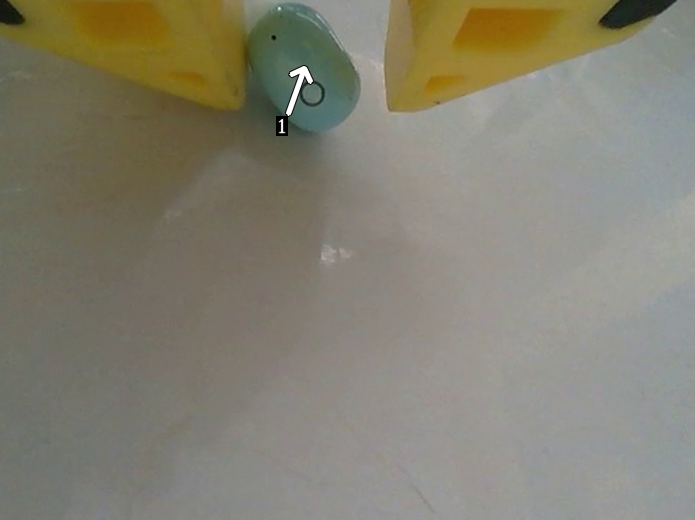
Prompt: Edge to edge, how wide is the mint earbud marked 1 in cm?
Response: Around 1.5cm, I'd say.

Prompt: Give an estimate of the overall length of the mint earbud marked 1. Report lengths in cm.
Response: It's 2.2cm long.

